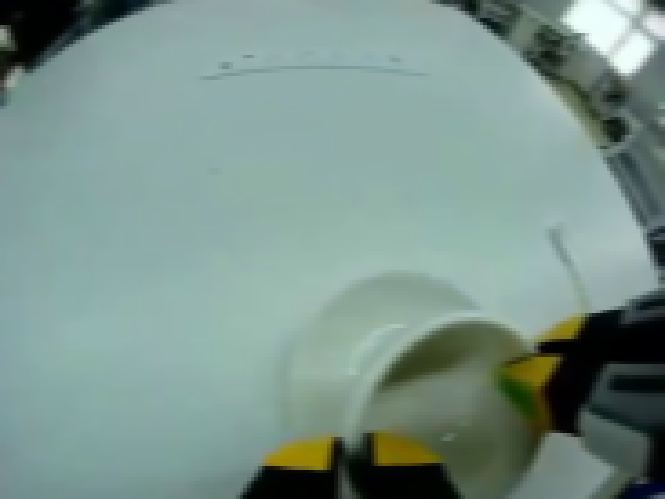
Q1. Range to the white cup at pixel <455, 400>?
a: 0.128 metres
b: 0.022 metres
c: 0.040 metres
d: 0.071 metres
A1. a: 0.128 metres

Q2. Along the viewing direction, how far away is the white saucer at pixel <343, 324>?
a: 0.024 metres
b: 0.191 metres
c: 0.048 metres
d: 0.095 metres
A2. b: 0.191 metres

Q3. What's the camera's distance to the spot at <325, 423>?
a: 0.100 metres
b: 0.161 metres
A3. b: 0.161 metres

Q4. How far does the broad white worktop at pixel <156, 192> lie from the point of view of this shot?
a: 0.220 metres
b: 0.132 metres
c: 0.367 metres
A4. a: 0.220 metres

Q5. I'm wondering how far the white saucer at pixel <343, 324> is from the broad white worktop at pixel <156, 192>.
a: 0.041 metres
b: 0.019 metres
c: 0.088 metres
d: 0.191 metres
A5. d: 0.191 metres

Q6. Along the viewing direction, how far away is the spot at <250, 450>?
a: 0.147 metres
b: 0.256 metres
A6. a: 0.147 metres

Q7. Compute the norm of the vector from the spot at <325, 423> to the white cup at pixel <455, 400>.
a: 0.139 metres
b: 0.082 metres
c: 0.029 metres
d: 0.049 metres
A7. b: 0.082 metres

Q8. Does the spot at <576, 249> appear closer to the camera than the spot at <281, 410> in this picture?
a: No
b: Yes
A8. a: No

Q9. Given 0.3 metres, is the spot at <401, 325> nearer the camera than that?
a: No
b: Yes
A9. b: Yes

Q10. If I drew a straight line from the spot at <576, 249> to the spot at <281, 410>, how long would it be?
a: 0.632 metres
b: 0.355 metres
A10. b: 0.355 metres

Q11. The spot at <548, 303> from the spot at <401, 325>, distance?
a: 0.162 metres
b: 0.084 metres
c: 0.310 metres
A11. a: 0.162 metres

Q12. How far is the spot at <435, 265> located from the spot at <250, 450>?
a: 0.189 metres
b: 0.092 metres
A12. a: 0.189 metres

